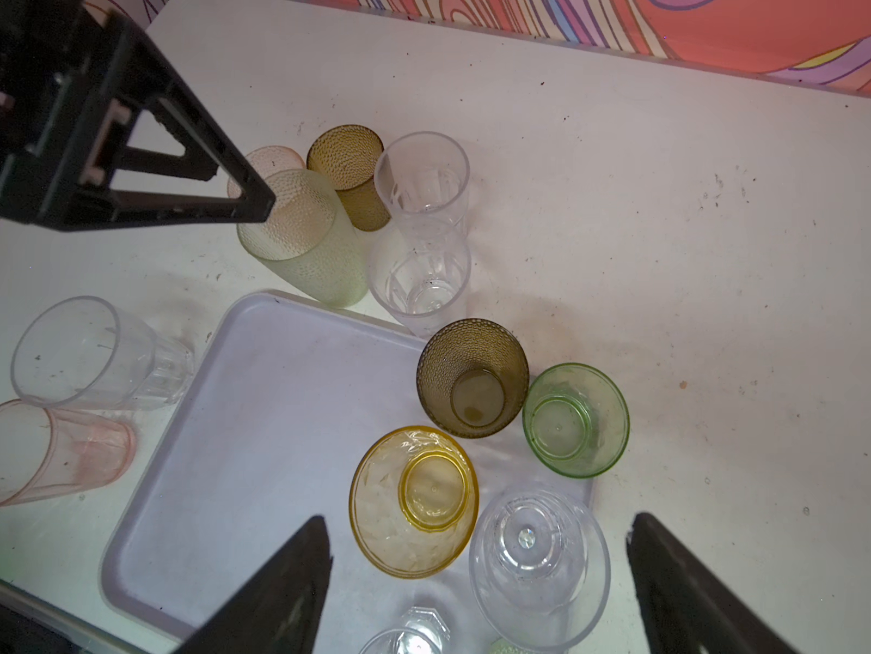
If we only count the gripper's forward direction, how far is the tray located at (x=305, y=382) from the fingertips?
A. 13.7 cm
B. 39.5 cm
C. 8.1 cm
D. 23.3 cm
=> D
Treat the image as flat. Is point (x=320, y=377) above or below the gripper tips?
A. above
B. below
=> A
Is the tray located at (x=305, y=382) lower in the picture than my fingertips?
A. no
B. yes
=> A
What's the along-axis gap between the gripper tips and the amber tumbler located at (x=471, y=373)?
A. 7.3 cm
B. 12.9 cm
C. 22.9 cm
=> C
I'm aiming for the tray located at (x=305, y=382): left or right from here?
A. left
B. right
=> A
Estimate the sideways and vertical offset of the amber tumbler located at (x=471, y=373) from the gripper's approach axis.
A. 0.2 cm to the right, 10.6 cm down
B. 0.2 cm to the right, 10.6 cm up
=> A
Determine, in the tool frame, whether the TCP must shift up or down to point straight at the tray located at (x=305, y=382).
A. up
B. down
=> B
